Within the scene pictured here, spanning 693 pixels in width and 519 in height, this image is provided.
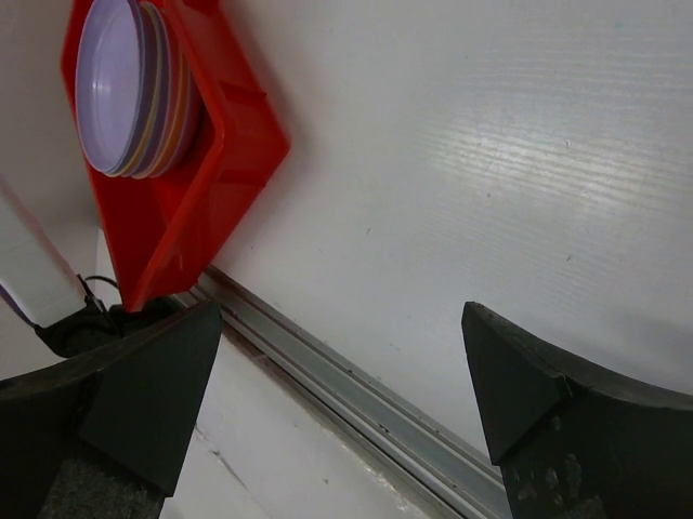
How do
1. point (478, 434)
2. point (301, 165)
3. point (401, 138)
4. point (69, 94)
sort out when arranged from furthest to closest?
1. point (69, 94)
2. point (301, 165)
3. point (401, 138)
4. point (478, 434)

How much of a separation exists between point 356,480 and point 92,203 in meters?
0.659

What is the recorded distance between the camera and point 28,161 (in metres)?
0.648

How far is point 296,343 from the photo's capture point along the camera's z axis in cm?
39.9

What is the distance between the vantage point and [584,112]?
0.221m

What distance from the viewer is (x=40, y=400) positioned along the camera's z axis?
6.5cm

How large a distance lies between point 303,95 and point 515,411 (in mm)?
336

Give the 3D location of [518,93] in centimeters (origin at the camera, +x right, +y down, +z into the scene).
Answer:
(9.4, -9.5, 24.4)

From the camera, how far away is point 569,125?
0.743 ft

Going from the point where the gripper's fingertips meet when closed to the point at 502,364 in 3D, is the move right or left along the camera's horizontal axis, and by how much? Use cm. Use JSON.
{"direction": "right", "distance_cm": 4.3}

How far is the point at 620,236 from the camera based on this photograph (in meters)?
0.212

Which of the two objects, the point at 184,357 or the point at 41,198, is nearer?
the point at 184,357

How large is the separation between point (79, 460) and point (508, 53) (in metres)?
0.270

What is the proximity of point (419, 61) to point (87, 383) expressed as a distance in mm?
280

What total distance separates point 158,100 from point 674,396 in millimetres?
476

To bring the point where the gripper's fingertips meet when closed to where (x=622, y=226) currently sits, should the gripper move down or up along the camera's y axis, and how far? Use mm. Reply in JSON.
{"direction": "up", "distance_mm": 34}

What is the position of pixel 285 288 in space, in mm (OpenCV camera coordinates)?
(-67, 30, 402)

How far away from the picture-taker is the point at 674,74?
19.5cm

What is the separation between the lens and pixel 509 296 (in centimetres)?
25.3

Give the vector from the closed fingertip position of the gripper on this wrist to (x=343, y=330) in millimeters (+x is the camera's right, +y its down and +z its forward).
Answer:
(-4, 42, 202)

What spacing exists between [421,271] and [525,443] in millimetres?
204

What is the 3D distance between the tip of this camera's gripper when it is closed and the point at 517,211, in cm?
14.7

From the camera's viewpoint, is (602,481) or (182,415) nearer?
(602,481)

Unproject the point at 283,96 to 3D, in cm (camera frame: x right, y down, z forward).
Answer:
(-6.8, -14.8, 39.2)

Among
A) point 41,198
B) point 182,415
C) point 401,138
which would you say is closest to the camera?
point 182,415

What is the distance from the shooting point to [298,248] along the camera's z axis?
38.5 centimetres

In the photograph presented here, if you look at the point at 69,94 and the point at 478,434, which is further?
the point at 69,94
